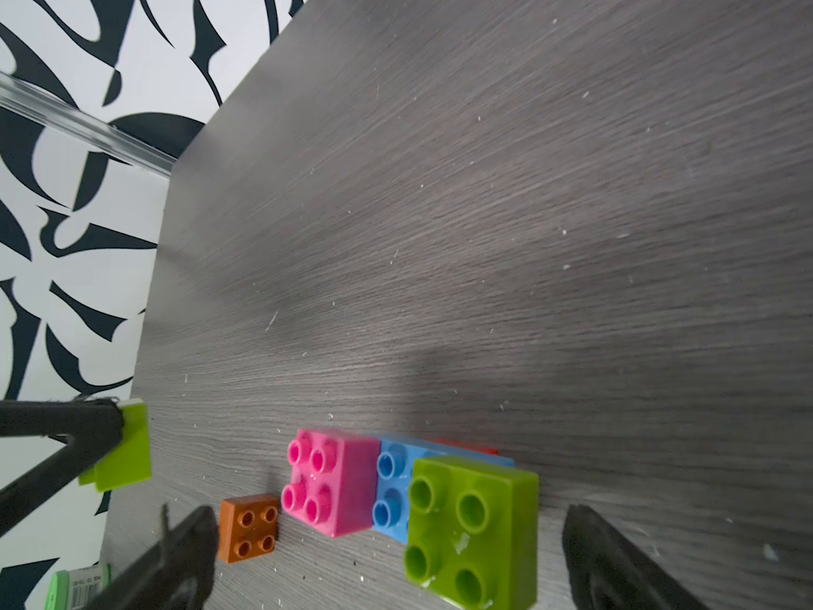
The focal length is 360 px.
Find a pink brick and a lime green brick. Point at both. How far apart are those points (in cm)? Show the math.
Pink brick: at (328, 496), depth: about 13.0 cm
Lime green brick: at (470, 552), depth: about 9.2 cm
Gap in the image plane: about 4.5 cm
Depth gap = 13.0 - 9.2 = 3.8 cm
Distance = sqrt(gap in the image plane^2 + depth gap^2) = sqrt(4.5^2 + 3.8^2) = 5.9 cm
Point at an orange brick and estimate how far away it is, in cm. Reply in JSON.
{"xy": [249, 514], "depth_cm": 23.5}
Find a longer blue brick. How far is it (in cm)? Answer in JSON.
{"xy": [403, 450], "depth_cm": 12.6}
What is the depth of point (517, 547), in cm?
8.8
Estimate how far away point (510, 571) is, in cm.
8.5
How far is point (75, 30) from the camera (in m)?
0.48
